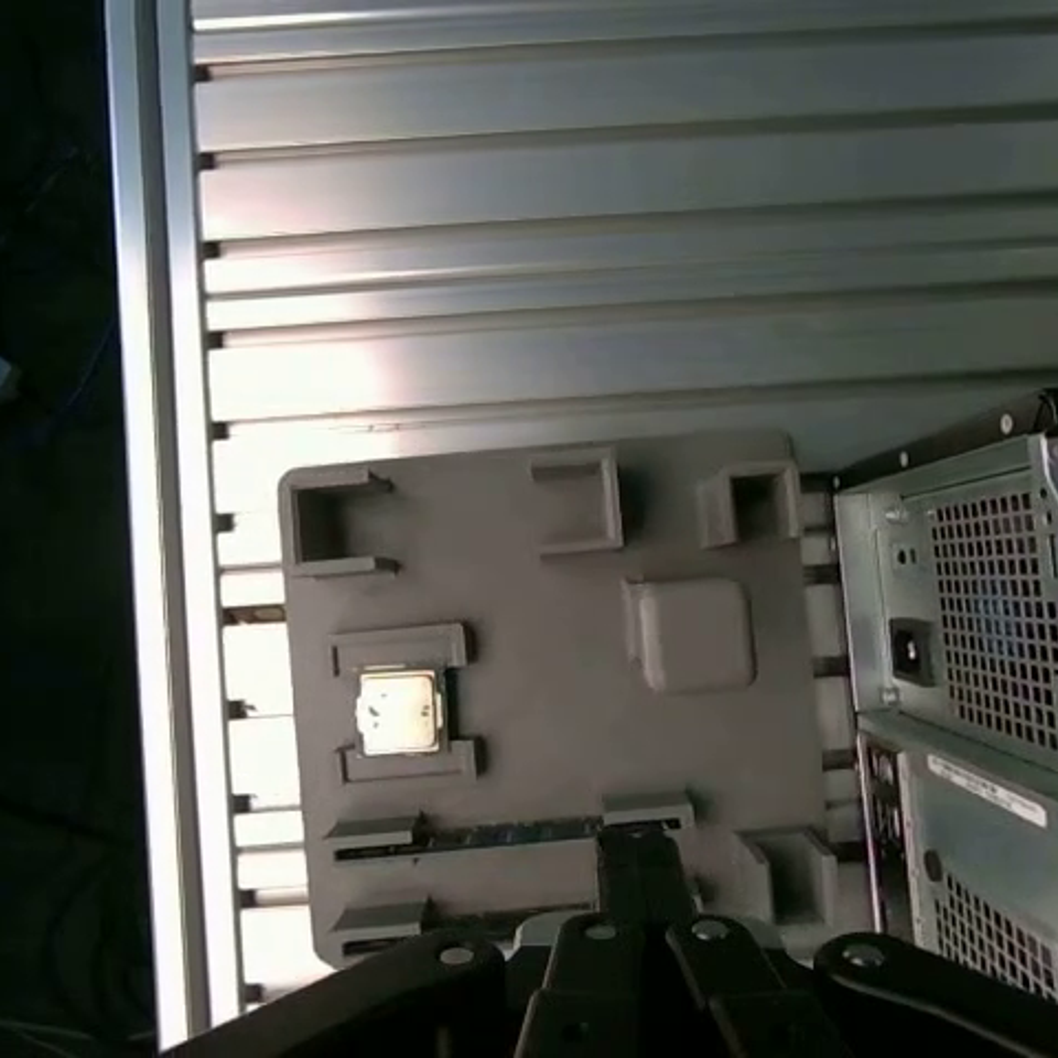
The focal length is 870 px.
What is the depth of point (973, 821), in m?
0.265
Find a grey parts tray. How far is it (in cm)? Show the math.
Position in the image: (554, 649)
Opposite edges: (296, 726), (810, 685)
Apparent size = sqrt((810 - 296)**2 + (726 - 685)**2) = 516 px
Actual size ~ 21.7 cm
Distance = focal length * actual size / apparent size = 870 * 21.7 / 516 = 36.6 cm
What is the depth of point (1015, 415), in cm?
21.9
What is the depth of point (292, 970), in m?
0.366
